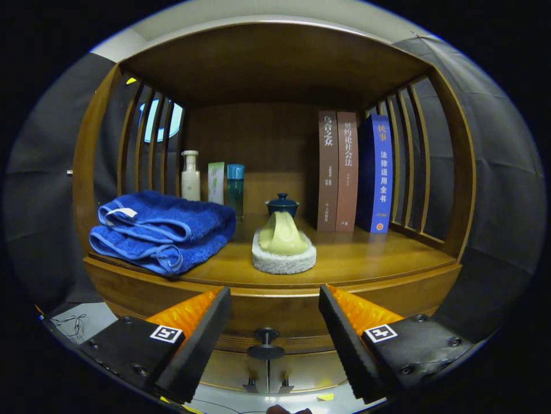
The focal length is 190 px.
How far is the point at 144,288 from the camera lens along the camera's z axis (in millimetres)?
148

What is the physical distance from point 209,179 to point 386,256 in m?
0.390

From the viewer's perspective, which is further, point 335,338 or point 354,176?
point 354,176

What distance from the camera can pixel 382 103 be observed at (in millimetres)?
357

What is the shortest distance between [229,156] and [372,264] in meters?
0.444

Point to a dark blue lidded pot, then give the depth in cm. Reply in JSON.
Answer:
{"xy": [282, 204], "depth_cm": 38.6}

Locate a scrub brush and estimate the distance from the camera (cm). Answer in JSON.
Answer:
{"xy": [282, 234], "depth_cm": 19.9}

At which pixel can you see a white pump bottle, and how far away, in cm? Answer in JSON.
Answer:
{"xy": [190, 175], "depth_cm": 38.5}

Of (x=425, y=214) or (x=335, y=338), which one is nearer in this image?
(x=335, y=338)

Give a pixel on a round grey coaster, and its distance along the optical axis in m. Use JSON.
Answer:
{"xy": [284, 261], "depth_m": 0.178}

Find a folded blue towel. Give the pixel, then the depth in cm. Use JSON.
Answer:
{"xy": [163, 230], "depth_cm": 18.4}

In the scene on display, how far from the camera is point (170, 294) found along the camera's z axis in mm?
149

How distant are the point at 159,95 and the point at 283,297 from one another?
50.9 centimetres

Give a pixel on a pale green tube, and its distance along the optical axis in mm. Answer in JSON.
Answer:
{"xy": [216, 182], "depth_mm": 400}

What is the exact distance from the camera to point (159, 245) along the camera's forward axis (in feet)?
0.557

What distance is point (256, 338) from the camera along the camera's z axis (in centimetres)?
15.7

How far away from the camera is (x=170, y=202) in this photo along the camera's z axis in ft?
0.875

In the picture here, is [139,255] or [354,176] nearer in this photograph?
[139,255]

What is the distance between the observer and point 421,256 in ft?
0.652

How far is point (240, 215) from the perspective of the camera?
1.365 ft

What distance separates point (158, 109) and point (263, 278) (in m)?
0.443

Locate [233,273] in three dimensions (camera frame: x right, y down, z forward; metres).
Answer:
(-0.043, 0.079, 0.180)

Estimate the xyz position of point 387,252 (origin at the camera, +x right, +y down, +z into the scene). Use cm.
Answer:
(16.1, 7.3, 22.9)
